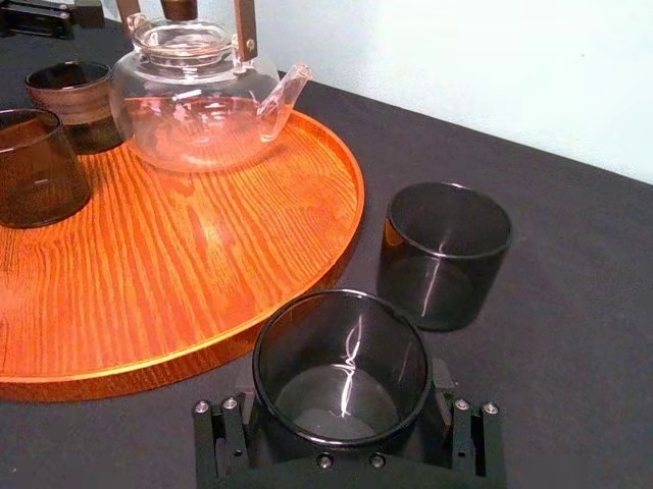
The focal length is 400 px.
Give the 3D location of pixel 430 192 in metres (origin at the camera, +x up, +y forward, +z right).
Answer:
(0.035, 0.242, 0.061)

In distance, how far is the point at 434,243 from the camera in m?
0.261

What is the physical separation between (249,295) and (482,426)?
14.7 cm

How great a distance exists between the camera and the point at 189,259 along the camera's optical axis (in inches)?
10.43

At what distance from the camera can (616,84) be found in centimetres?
34.6

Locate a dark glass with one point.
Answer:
(342, 359)

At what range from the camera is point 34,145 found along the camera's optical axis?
257 millimetres

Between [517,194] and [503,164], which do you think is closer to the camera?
[517,194]

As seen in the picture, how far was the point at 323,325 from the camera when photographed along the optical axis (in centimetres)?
18.7

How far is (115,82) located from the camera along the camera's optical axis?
1.029 ft

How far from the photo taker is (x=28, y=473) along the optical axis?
0.554ft

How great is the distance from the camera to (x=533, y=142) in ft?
1.352

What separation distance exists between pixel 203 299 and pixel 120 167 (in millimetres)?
181

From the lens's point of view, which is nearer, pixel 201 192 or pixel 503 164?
pixel 201 192

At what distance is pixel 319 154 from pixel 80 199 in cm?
19.9

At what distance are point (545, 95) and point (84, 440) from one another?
0.444m

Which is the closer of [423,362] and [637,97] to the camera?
[423,362]

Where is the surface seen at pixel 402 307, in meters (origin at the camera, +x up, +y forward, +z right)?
(-0.032, 0.230, 0.042)
